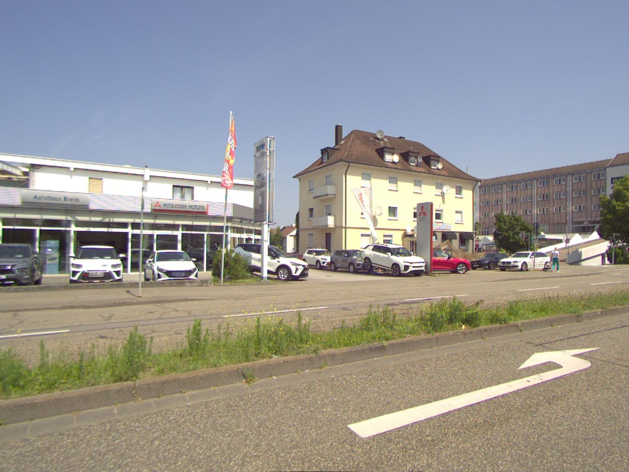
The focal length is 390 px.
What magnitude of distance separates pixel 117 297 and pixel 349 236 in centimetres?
2720

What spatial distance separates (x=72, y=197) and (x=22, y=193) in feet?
7.13

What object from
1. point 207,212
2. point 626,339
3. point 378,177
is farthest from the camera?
point 378,177

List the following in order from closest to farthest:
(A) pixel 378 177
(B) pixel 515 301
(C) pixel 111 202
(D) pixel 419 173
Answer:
(B) pixel 515 301
(C) pixel 111 202
(A) pixel 378 177
(D) pixel 419 173

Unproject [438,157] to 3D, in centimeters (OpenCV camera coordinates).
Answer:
(1466, -886, 4573)

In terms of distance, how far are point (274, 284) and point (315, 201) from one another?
2577 centimetres

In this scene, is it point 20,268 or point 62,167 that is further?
point 62,167

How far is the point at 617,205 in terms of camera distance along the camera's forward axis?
151 feet

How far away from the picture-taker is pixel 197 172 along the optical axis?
29.3 meters

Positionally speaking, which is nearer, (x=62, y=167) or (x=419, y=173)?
(x=62, y=167)

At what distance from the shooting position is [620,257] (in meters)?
45.1

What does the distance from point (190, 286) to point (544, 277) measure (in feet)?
57.3

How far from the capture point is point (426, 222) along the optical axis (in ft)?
77.7

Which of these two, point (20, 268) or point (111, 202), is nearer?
point (20, 268)

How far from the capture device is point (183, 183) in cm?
2910

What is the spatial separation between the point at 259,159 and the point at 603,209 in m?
48.0

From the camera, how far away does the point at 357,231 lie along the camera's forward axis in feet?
122

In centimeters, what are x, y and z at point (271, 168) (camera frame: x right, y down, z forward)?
(-195, -297, 1767)

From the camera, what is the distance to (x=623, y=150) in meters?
74.8

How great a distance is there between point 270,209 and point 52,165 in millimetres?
16864

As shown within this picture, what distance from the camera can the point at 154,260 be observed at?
15864 millimetres

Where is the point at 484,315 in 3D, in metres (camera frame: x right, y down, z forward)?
(2.93, 1.32, 6.66)

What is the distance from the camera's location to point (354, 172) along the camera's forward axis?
1458 inches
